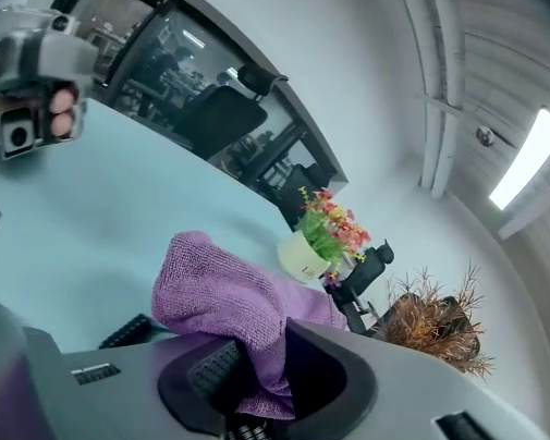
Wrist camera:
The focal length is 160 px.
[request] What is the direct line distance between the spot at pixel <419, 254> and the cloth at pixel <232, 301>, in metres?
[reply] 3.04
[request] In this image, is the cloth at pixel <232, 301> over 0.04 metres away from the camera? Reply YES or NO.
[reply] YES
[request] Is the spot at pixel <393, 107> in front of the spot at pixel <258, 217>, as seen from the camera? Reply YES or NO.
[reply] NO
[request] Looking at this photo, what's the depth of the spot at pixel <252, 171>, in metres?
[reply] 1.95
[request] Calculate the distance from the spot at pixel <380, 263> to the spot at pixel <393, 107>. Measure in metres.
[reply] 2.12
